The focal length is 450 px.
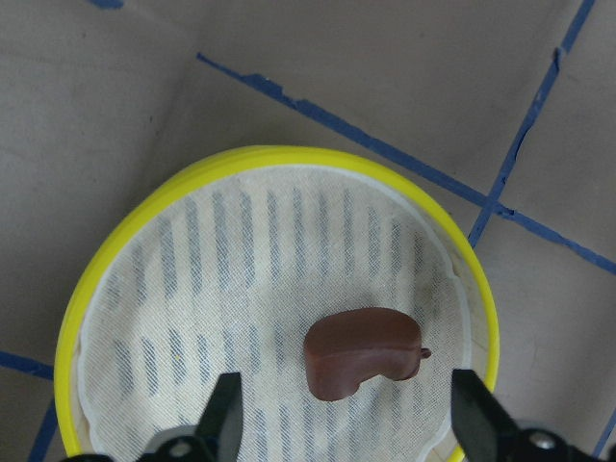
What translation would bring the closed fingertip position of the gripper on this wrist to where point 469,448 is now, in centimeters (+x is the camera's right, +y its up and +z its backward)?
(3.5, -0.8, 2.6)

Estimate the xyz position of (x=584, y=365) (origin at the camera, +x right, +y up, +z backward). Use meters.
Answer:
(0.255, -0.123, -0.414)

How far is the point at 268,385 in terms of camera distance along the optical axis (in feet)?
0.828

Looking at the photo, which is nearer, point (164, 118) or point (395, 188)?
point (395, 188)

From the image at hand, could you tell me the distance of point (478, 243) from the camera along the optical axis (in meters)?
0.365

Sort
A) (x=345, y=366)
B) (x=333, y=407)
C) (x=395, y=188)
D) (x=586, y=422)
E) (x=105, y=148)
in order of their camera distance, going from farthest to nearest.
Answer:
1. (x=586, y=422)
2. (x=105, y=148)
3. (x=333, y=407)
4. (x=345, y=366)
5. (x=395, y=188)

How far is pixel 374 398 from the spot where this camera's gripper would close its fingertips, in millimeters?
122

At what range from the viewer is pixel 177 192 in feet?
0.631

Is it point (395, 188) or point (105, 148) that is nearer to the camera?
point (395, 188)

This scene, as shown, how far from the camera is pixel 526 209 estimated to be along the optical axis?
36.9 cm

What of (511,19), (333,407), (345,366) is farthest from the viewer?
(511,19)

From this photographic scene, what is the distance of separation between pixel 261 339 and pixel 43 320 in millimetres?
160

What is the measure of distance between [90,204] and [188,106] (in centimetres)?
9.1

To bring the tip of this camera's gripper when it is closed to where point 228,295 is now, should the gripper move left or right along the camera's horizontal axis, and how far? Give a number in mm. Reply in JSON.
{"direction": "left", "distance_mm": 57}

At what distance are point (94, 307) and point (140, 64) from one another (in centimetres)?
16.4

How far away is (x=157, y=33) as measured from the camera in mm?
283

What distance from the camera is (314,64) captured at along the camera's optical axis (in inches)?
12.15

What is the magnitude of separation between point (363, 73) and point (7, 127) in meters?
0.234

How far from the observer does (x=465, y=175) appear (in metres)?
0.351

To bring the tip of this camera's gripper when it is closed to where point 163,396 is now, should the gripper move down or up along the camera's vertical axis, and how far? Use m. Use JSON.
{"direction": "down", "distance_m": 0.029}

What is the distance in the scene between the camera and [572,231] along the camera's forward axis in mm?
383

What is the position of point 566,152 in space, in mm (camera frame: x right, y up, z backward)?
(211, 66, -368)

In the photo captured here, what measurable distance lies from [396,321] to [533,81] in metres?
0.233

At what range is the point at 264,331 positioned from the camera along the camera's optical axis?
248 millimetres

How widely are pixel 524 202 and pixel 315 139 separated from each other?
18.4cm

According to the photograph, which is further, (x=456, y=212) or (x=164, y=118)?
(x=456, y=212)

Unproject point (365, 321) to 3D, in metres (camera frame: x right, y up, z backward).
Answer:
(0.031, -0.050, -0.250)
